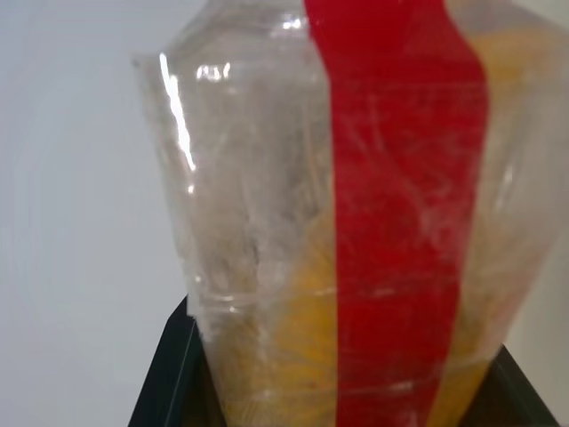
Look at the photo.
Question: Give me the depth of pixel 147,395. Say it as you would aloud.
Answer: Six centimetres.

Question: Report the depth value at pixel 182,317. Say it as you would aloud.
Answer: Seven centimetres.

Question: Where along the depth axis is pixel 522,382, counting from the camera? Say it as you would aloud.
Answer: Seven centimetres.

